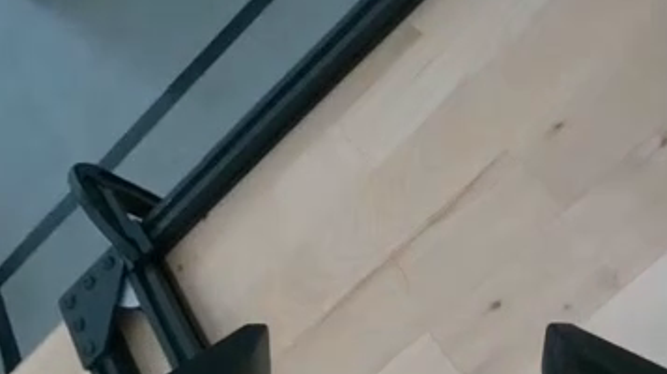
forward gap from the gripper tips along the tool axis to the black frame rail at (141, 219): 31 cm
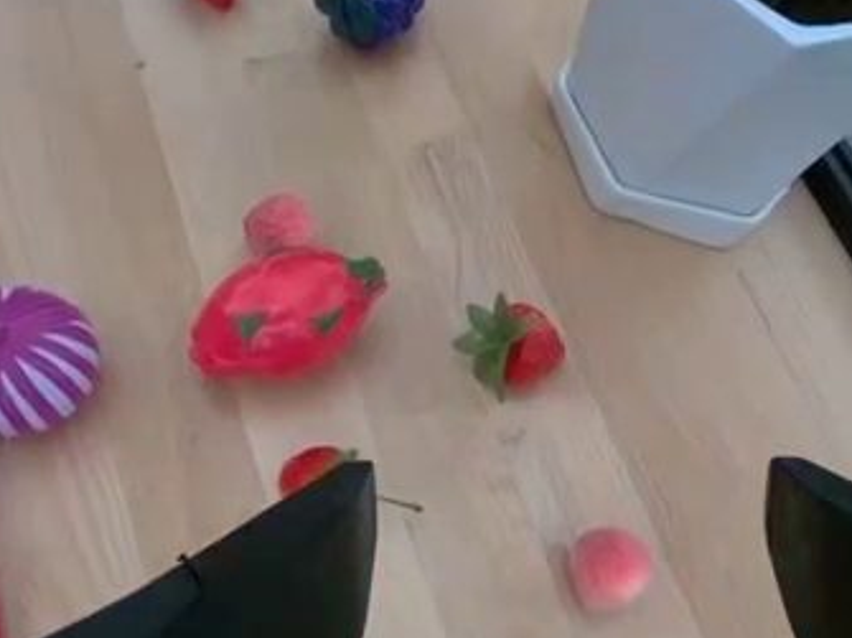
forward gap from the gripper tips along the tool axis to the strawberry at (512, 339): 21 cm
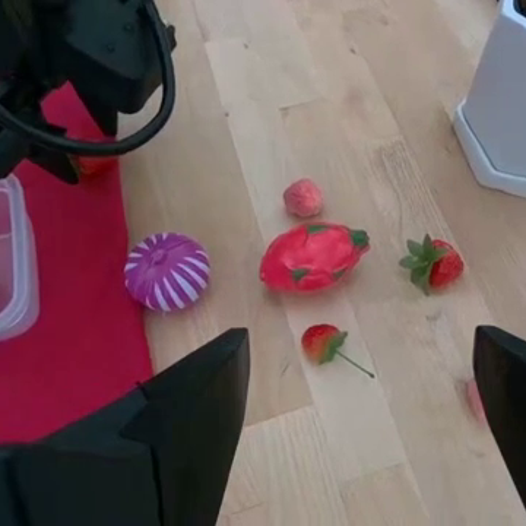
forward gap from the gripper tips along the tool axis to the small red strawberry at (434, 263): 21 cm
